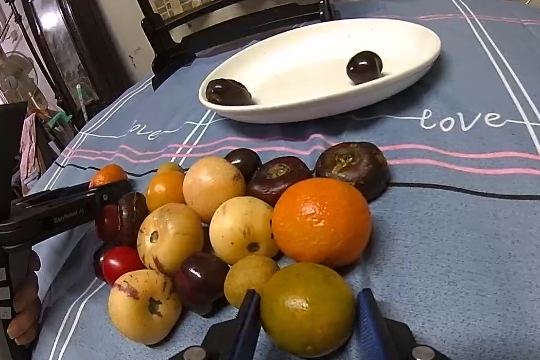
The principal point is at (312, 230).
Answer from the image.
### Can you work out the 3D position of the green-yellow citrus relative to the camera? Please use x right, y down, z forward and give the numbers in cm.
(-0.1, 3.0, 10.1)

